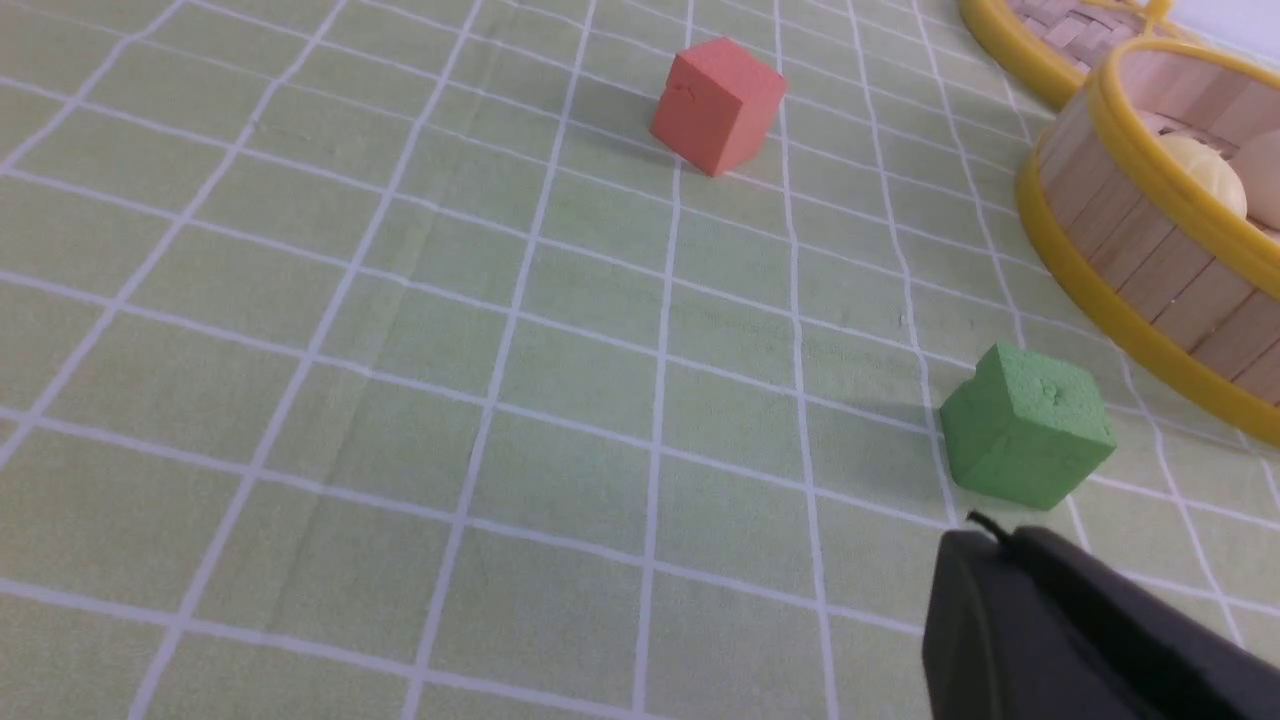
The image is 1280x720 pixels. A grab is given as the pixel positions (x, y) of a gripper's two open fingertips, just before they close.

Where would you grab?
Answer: [[966, 367], [1024, 522]]

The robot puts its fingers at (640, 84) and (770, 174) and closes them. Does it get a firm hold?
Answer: Yes

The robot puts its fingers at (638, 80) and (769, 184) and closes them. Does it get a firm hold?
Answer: Yes

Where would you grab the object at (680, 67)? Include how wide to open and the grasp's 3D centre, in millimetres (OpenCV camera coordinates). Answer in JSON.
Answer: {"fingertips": [[636, 92], [785, 157]], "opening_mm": 66, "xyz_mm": [27, -101, 370]}

